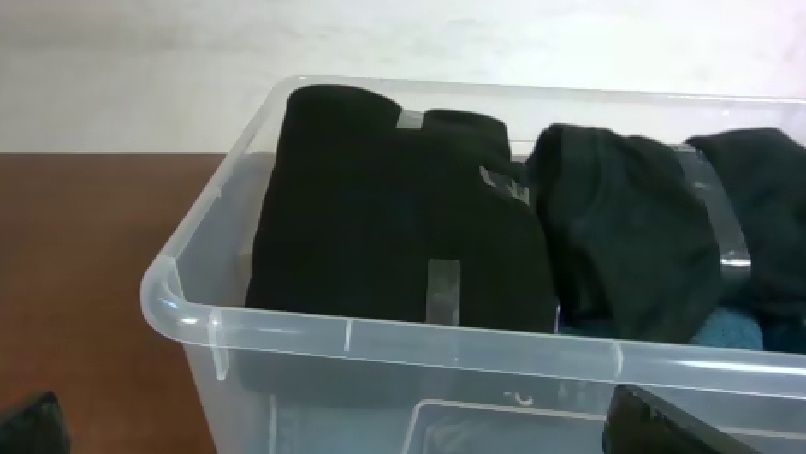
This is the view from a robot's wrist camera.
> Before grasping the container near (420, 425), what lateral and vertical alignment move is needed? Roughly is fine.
30 millimetres to the right and 88 millimetres down, then it's aligned.
